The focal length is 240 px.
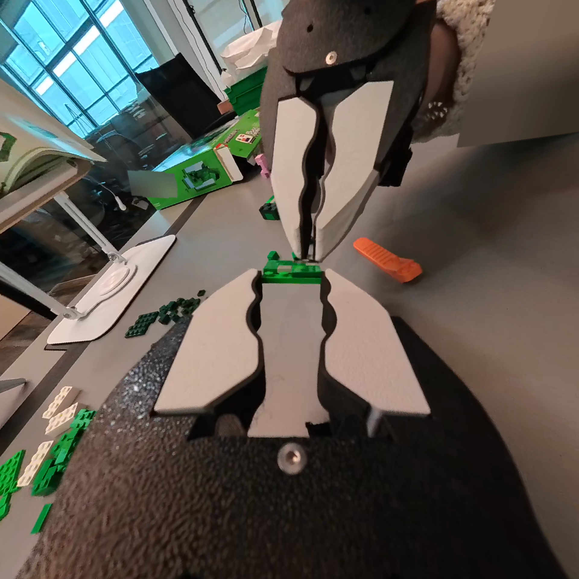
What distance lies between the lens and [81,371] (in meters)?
0.295

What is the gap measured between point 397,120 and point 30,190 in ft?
1.413

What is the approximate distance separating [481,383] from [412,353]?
0.275ft

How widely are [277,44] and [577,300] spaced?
22.1 cm

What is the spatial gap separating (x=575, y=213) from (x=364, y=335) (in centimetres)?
20.0

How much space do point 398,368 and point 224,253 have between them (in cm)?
30.3

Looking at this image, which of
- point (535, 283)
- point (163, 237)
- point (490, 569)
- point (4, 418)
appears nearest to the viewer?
point (490, 569)

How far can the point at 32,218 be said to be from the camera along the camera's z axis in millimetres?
2859

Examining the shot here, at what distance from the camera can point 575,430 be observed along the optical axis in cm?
10.4

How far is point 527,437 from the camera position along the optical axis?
10.8 centimetres

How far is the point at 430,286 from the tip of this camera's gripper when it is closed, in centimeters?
10.7

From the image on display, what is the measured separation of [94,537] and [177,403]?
26 millimetres

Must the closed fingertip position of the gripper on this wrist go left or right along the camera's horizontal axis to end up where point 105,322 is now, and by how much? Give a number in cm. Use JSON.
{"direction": "left", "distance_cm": 26.0}

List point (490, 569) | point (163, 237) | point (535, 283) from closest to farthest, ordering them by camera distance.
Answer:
point (490, 569) < point (535, 283) < point (163, 237)

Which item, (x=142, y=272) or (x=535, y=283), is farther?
(x=142, y=272)

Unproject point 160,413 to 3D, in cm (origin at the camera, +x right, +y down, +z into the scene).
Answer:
(-3.2, 3.1, 6.1)

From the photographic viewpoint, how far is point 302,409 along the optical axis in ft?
0.516

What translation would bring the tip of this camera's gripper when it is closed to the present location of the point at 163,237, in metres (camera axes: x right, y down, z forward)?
(-0.247, -0.093, 0.334)

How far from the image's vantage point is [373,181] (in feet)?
0.413

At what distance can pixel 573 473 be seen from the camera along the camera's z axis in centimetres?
9.7

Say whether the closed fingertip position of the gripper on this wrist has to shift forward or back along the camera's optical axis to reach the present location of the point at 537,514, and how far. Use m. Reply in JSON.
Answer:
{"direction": "back", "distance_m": 0.050}

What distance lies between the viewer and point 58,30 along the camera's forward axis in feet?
11.768

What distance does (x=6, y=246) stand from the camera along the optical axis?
2.855m

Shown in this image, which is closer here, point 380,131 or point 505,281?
point 380,131

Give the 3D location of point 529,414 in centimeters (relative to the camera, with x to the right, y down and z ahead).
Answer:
(11.1, 5.8, 11.2)

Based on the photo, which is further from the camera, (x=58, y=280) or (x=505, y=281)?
(x=58, y=280)

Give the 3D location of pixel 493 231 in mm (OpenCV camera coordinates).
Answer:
(155, -44, 184)
